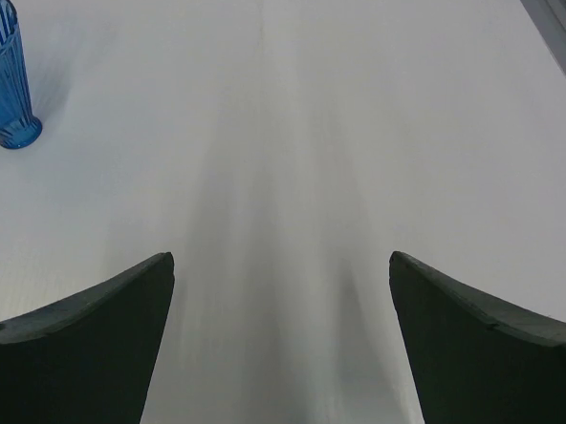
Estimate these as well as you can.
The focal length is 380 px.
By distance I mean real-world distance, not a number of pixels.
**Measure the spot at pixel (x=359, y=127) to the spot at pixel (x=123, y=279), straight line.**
Roughly 197mm.

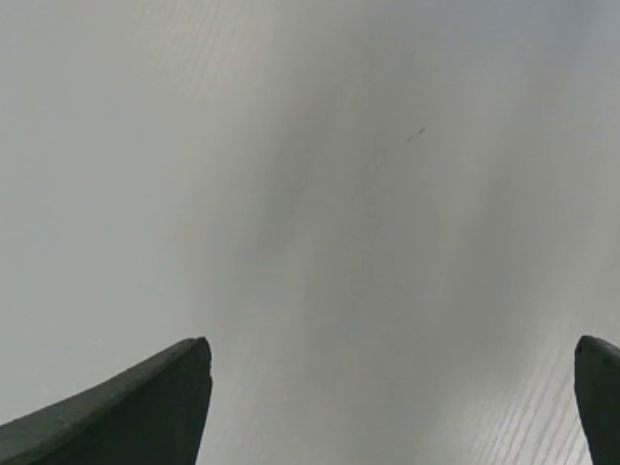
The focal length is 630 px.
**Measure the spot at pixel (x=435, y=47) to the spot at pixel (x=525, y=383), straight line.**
Roughly 161mm.

